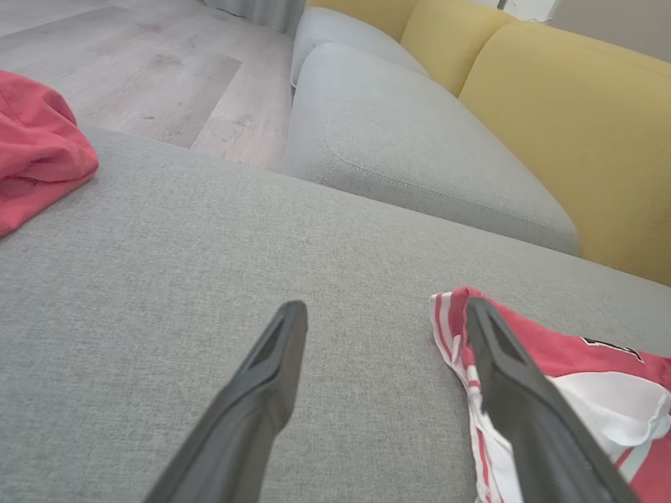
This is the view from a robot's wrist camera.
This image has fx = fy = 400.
1. Report the depth value at the point at (507, 118).
a) 2461 millimeters
b) 1213 millimeters
b)
2. Depth of the point at (663, 124) from the viewer?
a) 691 millimeters
b) 1500 millimeters
a)
3. How far from the camera would you say the point at (290, 482) is?
a) 645 millimeters
b) 274 millimeters
c) 421 millimeters
d) 179 millimeters
d)
